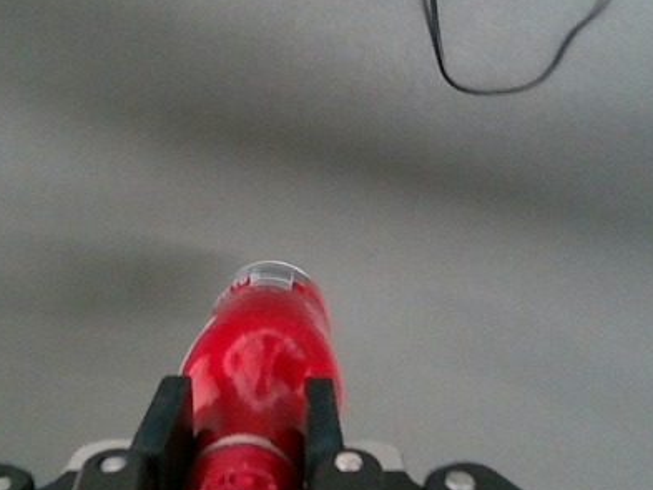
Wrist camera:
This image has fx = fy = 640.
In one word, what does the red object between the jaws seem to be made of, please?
Plastic

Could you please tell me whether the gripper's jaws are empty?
No, they aren't.

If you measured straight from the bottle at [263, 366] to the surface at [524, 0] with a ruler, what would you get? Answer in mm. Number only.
421

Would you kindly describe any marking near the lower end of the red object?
A pale, curved band runs across it near its lower end.

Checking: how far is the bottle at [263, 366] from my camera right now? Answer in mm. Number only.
157

